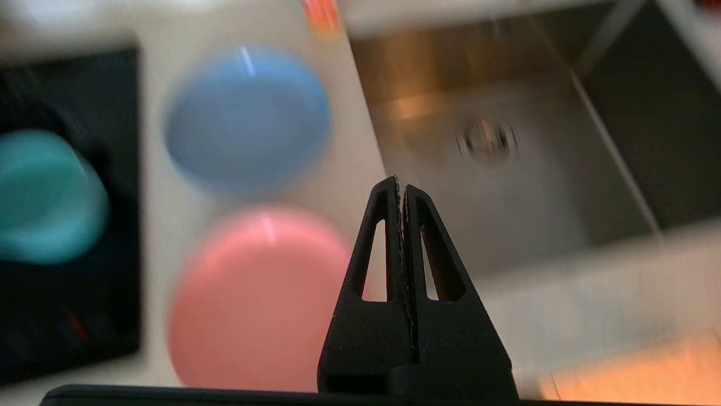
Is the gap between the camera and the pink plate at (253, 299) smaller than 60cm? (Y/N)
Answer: Y
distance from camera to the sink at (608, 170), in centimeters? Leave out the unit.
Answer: 70
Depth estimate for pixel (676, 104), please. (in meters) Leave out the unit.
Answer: 0.58
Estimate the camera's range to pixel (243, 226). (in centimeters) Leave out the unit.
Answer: 40
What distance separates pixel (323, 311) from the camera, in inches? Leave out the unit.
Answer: 15
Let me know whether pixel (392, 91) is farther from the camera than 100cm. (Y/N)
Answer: N
